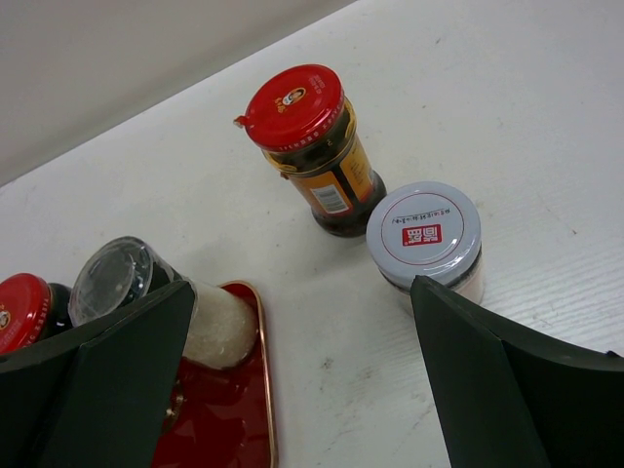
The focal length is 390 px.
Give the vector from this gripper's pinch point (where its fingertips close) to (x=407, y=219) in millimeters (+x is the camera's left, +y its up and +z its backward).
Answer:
(-57, 29, -66)

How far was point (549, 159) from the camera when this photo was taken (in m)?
0.297

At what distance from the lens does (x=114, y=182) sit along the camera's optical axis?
0.511m

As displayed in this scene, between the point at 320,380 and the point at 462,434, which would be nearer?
the point at 462,434

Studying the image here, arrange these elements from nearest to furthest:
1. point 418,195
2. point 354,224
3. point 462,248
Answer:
point 462,248 → point 418,195 → point 354,224

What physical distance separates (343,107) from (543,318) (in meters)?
0.189

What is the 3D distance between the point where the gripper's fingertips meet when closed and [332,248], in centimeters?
18.9

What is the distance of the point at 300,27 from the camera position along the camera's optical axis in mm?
522

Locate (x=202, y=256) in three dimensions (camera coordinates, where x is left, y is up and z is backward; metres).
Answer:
(0.113, -0.020, -0.390)

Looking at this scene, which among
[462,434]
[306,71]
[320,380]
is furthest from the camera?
[320,380]

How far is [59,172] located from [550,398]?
2.245 ft

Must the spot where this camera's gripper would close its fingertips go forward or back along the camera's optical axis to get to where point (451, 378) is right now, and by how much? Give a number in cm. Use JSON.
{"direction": "back", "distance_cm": 4.3}

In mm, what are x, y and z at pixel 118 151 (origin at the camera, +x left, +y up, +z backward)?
(278, 122, -542)

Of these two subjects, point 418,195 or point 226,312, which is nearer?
point 418,195

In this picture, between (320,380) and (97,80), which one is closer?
(320,380)

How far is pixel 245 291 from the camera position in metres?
0.334

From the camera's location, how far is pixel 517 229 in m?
0.283

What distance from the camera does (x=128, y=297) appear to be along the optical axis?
0.214 metres

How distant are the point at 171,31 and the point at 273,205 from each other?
1.028 feet

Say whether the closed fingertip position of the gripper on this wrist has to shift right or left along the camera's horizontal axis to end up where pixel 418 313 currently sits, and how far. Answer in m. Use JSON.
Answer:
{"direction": "right", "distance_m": 0.043}

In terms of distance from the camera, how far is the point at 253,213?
0.390 meters

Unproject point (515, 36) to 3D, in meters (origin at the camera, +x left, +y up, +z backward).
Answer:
(-0.194, 0.193, -0.364)

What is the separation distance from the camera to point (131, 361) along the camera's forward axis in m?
0.099

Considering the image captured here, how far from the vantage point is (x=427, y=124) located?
0.358m

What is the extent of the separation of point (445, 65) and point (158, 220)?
352mm

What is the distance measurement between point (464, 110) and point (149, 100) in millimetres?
463

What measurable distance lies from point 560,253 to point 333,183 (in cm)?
16.5
